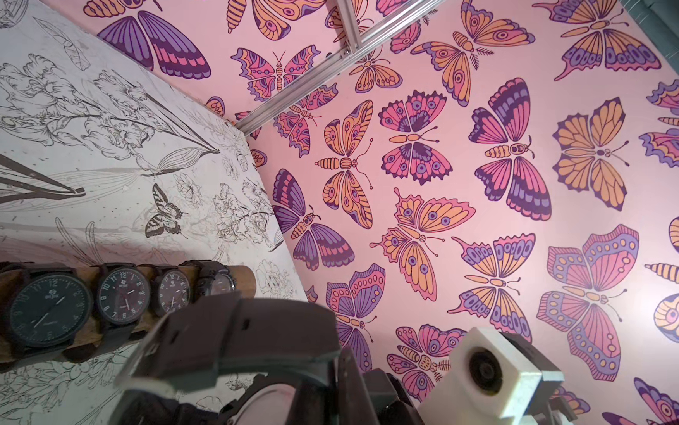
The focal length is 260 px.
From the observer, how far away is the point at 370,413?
0.07 m

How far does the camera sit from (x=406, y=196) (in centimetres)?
68.5

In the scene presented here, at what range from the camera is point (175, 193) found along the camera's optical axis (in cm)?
41.8

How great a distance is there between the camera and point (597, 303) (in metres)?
0.58

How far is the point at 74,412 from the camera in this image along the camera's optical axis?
0.21m

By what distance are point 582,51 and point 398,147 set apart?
46.1cm

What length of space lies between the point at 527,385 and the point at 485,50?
774 millimetres

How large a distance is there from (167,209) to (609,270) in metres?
0.87

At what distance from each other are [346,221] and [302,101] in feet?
1.21

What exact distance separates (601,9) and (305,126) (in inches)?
29.85

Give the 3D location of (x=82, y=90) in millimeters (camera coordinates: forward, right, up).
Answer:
(342, -348, 155)

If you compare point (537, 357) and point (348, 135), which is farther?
point (348, 135)

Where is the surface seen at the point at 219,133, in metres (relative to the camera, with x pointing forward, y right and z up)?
(0.642, -0.301, 0.184)

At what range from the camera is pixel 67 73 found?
1.093 ft

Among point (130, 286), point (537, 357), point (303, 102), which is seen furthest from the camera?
point (303, 102)

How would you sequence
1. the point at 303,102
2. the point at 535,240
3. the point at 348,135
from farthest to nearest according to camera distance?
the point at 303,102 → the point at 348,135 → the point at 535,240

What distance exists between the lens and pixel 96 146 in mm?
326

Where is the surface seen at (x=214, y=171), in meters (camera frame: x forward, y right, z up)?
(0.544, -0.266, 0.080)

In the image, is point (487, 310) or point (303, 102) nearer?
point (487, 310)

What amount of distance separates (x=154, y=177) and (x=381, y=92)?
0.58 metres

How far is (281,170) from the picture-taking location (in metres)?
0.78

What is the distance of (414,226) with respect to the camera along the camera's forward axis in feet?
2.21

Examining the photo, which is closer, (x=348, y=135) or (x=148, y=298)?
(x=148, y=298)
